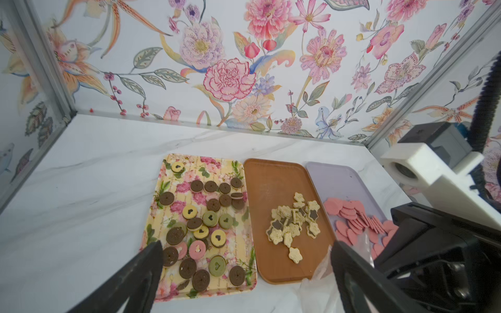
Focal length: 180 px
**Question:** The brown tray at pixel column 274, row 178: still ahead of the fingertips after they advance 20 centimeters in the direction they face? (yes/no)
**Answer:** yes

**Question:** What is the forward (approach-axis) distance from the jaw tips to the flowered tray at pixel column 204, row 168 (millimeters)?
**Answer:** 346 millimeters

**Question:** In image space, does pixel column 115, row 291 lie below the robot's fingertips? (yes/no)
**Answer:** yes

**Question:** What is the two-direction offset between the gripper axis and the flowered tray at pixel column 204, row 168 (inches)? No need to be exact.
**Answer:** 5 inches to the left / 6 inches down

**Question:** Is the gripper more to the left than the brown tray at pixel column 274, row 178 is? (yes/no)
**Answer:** yes

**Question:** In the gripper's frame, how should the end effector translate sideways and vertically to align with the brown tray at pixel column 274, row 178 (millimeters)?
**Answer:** 78 millimeters to the right / 216 millimeters down

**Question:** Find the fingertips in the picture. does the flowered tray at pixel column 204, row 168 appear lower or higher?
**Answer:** higher

